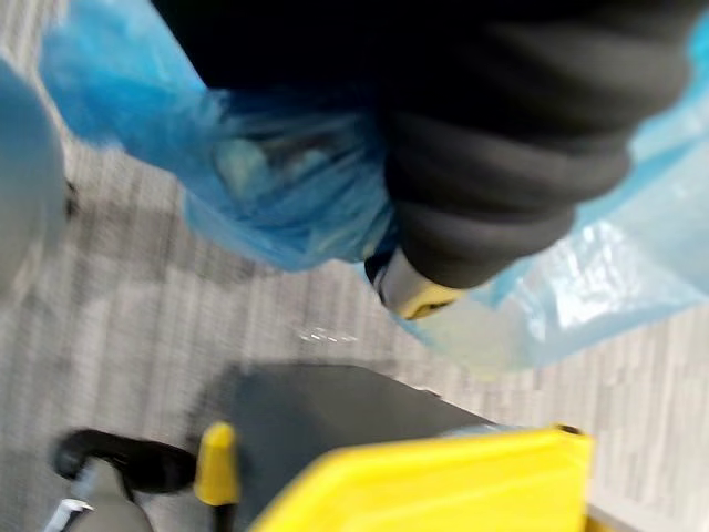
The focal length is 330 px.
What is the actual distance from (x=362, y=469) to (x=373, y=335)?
1.504 feet

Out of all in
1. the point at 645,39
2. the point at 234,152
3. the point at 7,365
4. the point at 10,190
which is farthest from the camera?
the point at 7,365

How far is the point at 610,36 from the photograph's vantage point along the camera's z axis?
0.123 ft

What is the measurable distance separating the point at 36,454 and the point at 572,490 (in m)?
0.65

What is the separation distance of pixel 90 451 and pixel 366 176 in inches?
23.60

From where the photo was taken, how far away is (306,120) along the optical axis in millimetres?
84

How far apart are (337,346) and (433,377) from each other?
25.9 centimetres

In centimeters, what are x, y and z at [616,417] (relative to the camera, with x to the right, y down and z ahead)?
(87.2, 49.6, 116.8)

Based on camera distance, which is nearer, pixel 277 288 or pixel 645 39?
pixel 645 39

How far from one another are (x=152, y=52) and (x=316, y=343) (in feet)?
1.78

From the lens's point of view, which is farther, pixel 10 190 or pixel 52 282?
pixel 52 282

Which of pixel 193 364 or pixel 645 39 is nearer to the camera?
pixel 645 39

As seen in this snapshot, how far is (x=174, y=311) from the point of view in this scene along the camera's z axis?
51.5 cm

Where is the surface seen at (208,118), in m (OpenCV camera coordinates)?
(-0.042, -0.042, 0.091)

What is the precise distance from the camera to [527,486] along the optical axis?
0.823 feet

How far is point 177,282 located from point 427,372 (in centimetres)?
52.3

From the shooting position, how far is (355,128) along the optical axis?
0.08 meters

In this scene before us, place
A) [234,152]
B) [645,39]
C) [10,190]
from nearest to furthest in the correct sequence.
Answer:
1. [645,39]
2. [234,152]
3. [10,190]

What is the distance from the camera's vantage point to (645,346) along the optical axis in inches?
49.78

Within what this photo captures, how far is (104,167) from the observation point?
471 mm

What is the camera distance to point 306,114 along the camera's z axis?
8.3cm

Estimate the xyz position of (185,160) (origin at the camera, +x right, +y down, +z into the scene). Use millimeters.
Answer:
(-53, -34, 100)

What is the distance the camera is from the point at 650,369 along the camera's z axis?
4.225ft
